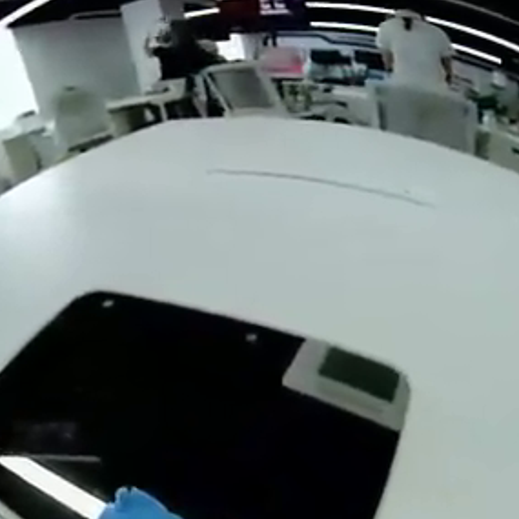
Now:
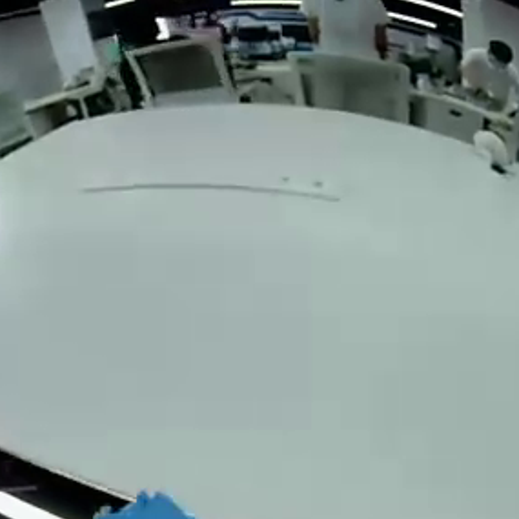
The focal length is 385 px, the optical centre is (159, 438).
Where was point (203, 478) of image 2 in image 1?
[354, 334]
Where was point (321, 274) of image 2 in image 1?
[412, 243]
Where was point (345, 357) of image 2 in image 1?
[434, 289]
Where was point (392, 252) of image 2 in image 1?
[461, 240]
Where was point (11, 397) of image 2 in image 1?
[190, 282]
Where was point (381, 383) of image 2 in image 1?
[460, 306]
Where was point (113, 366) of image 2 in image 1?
[274, 272]
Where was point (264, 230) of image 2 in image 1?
[368, 213]
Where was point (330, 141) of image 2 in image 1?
[408, 161]
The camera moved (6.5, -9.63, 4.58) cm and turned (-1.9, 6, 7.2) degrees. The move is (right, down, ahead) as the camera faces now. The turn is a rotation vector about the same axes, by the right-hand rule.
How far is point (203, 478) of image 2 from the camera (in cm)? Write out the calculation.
In image 1: (354, 334)
Lens distortion: too large to triangulate
Estimated depth ≈ 16.0 cm
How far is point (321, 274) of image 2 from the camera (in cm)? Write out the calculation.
In image 1: (412, 243)
Lens distortion: too large to triangulate
Estimated depth ≈ 22.0 cm
